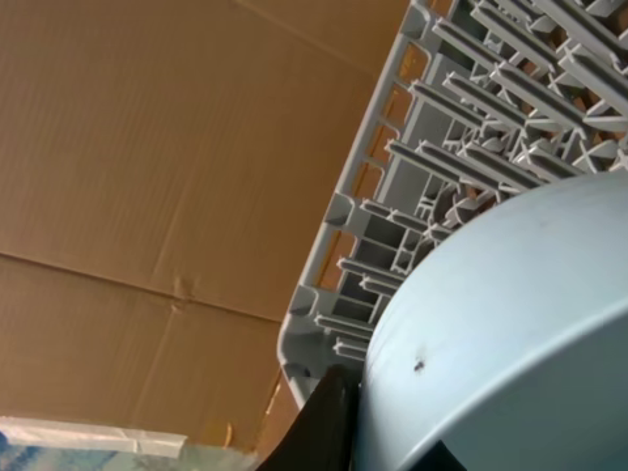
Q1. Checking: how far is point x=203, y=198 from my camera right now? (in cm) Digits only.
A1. 56.7

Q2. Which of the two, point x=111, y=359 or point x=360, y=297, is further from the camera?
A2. point x=111, y=359

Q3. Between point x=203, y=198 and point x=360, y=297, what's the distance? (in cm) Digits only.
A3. 26.3

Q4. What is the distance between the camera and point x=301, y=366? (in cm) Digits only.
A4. 38.1

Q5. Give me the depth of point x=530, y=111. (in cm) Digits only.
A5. 33.5

